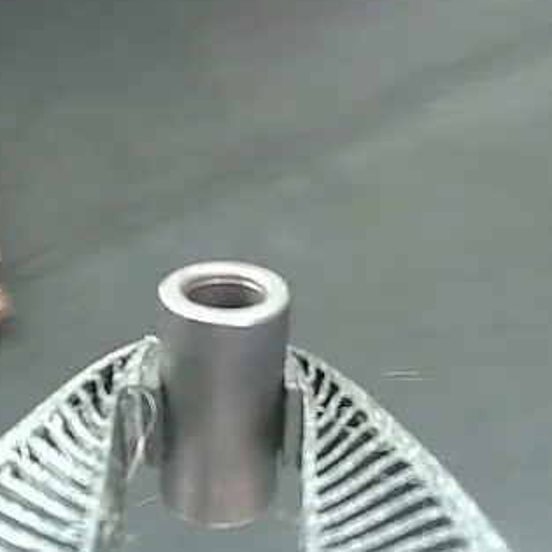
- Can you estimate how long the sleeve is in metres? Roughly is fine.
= 0.04
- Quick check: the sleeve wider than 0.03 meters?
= No
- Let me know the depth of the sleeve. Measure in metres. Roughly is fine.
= 0.12
